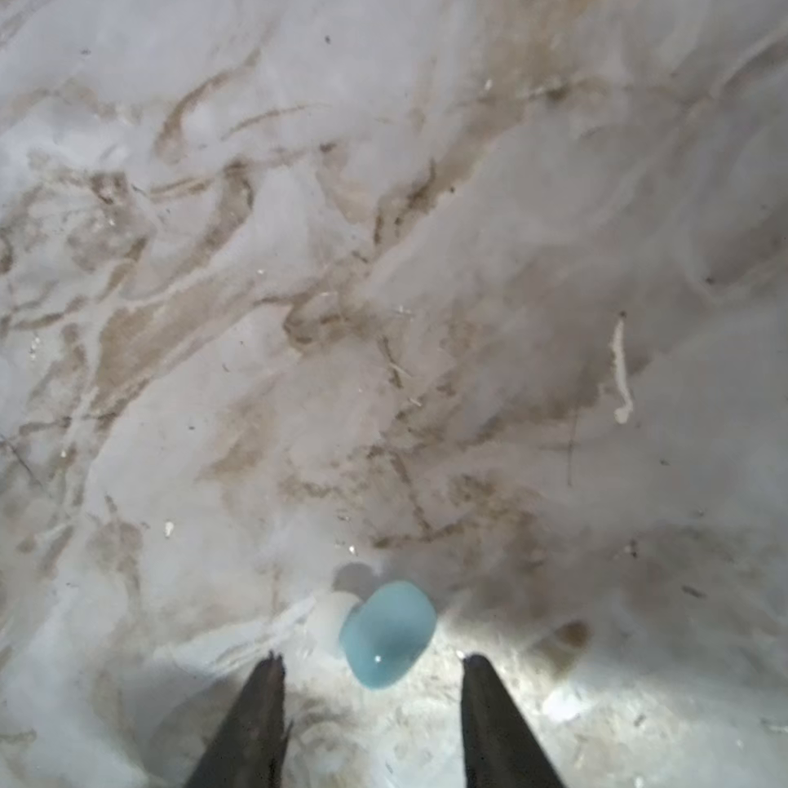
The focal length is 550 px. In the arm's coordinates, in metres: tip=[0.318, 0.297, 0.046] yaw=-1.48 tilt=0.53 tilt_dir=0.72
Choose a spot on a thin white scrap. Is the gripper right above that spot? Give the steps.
Thin white scrap: at (621, 374)
Spot straight below the gripper: (411, 628)
Gap right in the image: about 0.040 m
Gap up in the image: about 0.052 m
Image right, in the arm's axes = (cos(yaw), sin(yaw)) = (cos(-1.48), sin(-1.48)) = (0.091, -0.996)
Image up, in the arm's axes = (-sin(yaw), cos(yaw)) = (0.996, 0.091)
Move = gap right * image right + gap up * image up = 0.040 * (0.091, -0.996) + 0.052 * (0.996, 0.091) = (0.055, -0.035) m
New position = tip + move = (0.318, 0.297) + (0.055, -0.035) = (0.373, 0.262) m
Distance to move = sqrt(0.055^2 + (-0.035)^2) = 0.065 m
Lined up (within 0.02 m)? 0.065 >= 0.02, so no
